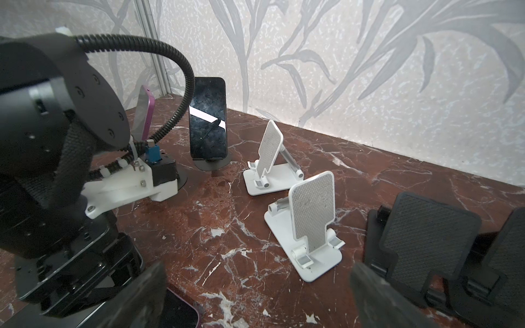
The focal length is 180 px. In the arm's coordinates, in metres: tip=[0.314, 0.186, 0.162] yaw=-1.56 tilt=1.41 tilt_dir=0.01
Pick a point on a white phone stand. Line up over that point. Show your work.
White phone stand: at (298, 217)
Where the gripper would land: below the image
Offset right in the image ≈ 0.046 m
Offset up in the image ≈ 0.090 m
Image right, in the arm's axes = (cos(yaw), sin(yaw)) = (cos(-1.56), sin(-1.56)) = (0.011, -1.000)
Image up, in the arm's axes = (-sin(yaw), cos(yaw)) = (1.000, 0.011)
Move = offset right × image right + offset up × image up = 0.046 × (0.011, -1.000) + 0.090 × (1.000, 0.011) = (0.091, -0.045) m
New position = tip + move = (0.314, 0.186) + (0.091, -0.045) = (0.405, 0.141) m
Length of the move = √(0.091² + (-0.045)²) = 0.102 m
Lined up before the move (within 0.02 m)? 0.102 ≥ 0.02, so no
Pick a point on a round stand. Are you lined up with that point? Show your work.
Round stand: at (206, 165)
Where the gripper would land: below the image
Offset right in the image ≈ -0.111 m
Offset up in the image ≈ 0.276 m
Image right, in the arm's axes = (cos(yaw), sin(yaw)) = (cos(-1.56), sin(-1.56)) = (0.011, -1.000)
Image up, in the arm's axes = (-sin(yaw), cos(yaw)) = (1.000, 0.011)
Move = offset right × image right + offset up × image up = -0.111 × (0.011, -1.000) + 0.276 × (1.000, 0.011) = (0.275, 0.114) m
New position = tip + move = (0.314, 0.186) + (0.275, 0.114) = (0.589, 0.300) m
Length of the move = √(0.275² + 0.114²) = 0.298 m
Lined up (within 0.02 m)? 0.298 ≥ 0.02, so no
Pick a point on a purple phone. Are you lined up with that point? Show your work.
Purple phone: at (146, 99)
Where the gripper would land: below the image
Offset right in the image ≈ -0.158 m
Offset up in the image ≈ 0.217 m
Image right, in the arm's axes = (cos(yaw), sin(yaw)) = (cos(-1.56), sin(-1.56)) = (0.011, -1.000)
Image up, in the arm's axes = (-sin(yaw), cos(yaw)) = (1.000, 0.011)
Move = offset right × image right + offset up × image up = -0.158 × (0.011, -1.000) + 0.217 × (1.000, 0.011) = (0.215, 0.160) m
New position = tip + move = (0.314, 0.186) + (0.215, 0.160) = (0.529, 0.346) m
Length of the move = √(0.215² + 0.160²) = 0.268 m
Lined up (within 0.02 m)? 0.268 ≥ 0.02, so no
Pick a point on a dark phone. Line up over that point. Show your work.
Dark phone: at (208, 141)
Where the gripper would land: below the image
Offset right in the image ≈ -0.096 m
Offset up in the image ≈ 0.269 m
Image right, in the arm's axes = (cos(yaw), sin(yaw)) = (cos(-1.56), sin(-1.56)) = (0.011, -1.000)
Image up, in the arm's axes = (-sin(yaw), cos(yaw)) = (1.000, 0.011)
Move = offset right × image right + offset up × image up = -0.096 × (0.011, -1.000) + 0.269 × (1.000, 0.011) = (0.268, 0.099) m
New position = tip + move = (0.314, 0.186) + (0.268, 0.099) = (0.582, 0.285) m
Length of the move = √(0.268² + 0.099²) = 0.286 m
Lined up before the move (within 0.02 m)? 0.286 ≥ 0.02, so no
